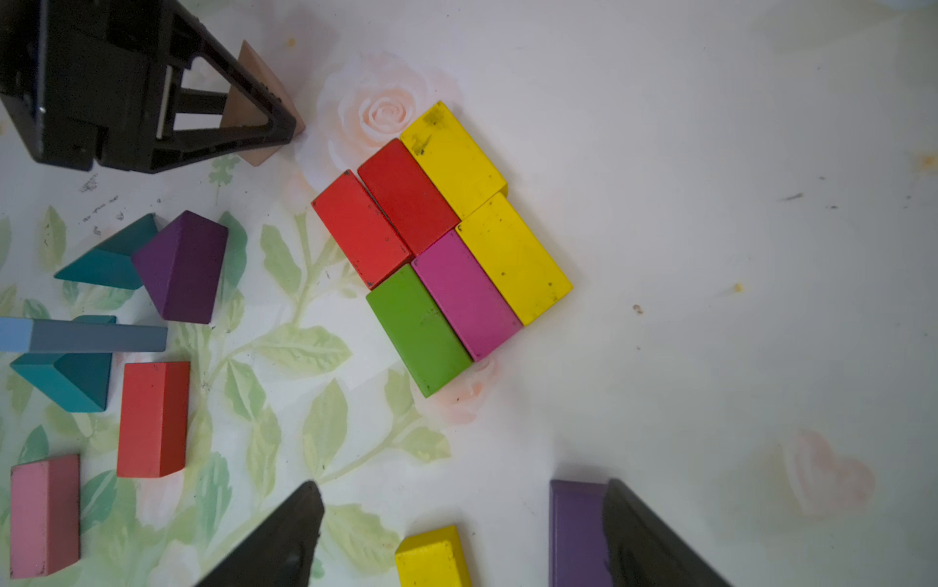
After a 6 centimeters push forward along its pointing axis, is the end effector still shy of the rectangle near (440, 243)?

Yep

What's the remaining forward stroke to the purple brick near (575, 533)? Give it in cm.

2.9 centimeters along the approach axis.

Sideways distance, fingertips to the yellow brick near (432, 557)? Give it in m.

Just about 0.014 meters left.

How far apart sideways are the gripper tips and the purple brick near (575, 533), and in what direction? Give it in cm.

Should be 5.2 centimeters right.

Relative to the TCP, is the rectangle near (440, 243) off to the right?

Nope

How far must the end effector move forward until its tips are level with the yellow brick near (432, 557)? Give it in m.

About 0.028 meters, forward only.

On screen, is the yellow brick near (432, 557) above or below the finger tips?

In the 2D image, the yellow brick near (432, 557) is below the finger tips.

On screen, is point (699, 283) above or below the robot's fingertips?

In the 2D image, point (699, 283) is above the robot's fingertips.

